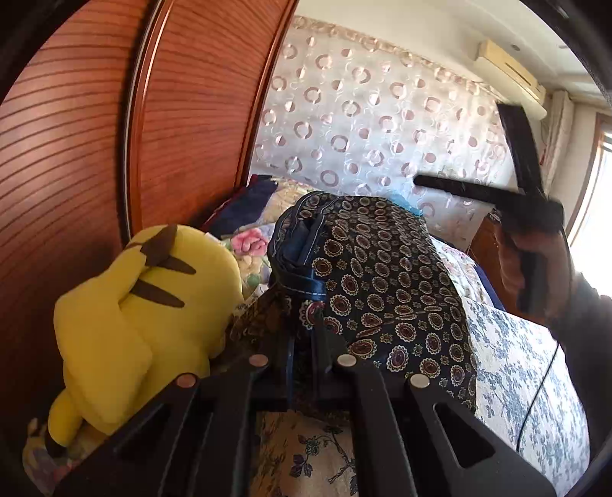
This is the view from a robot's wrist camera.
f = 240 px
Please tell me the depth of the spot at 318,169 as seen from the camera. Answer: 1892 mm.
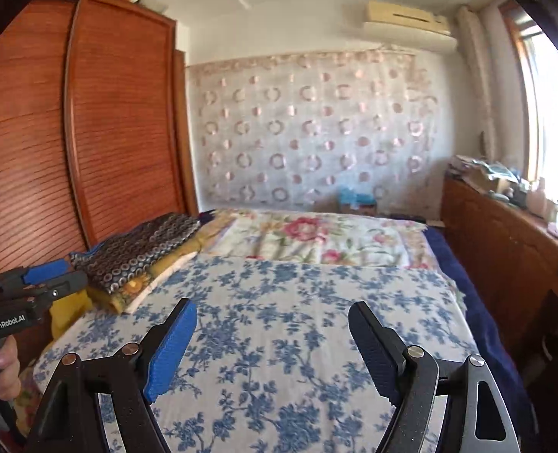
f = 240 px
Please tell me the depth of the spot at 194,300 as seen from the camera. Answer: 376 mm.
